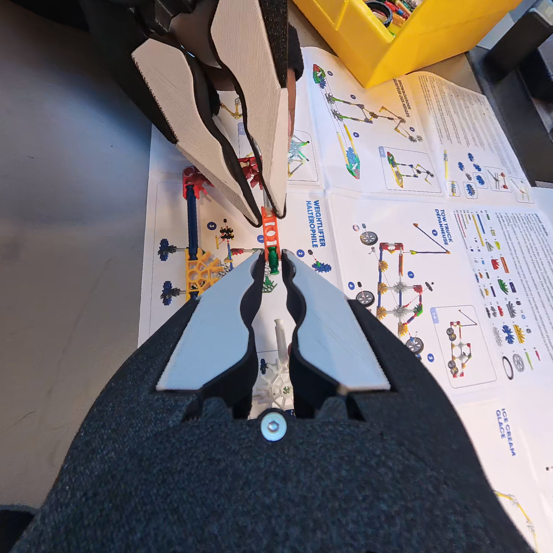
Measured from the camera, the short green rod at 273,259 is 14.1cm away.
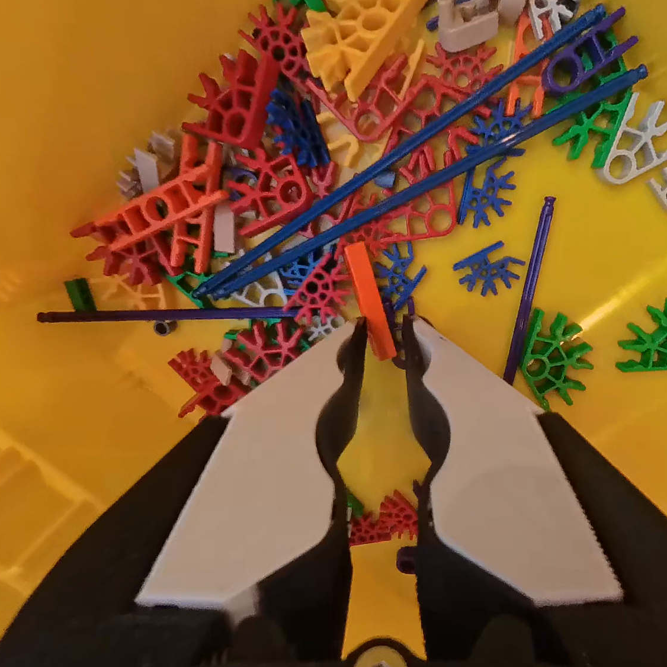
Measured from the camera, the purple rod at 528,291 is 14.8cm away.
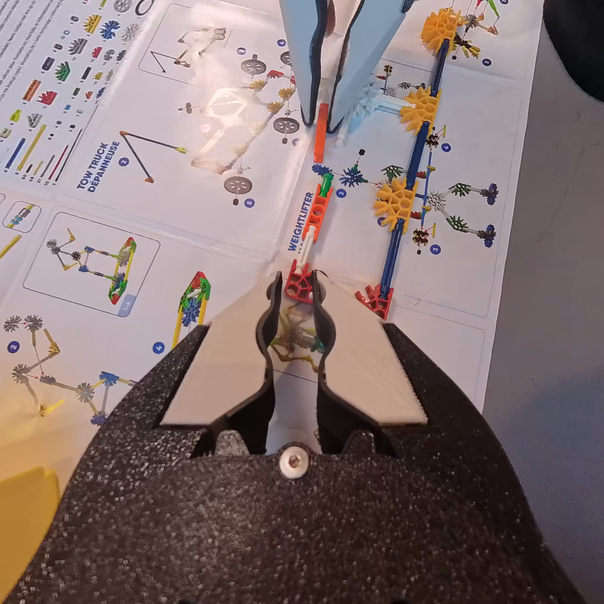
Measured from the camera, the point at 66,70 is 18.2cm away.
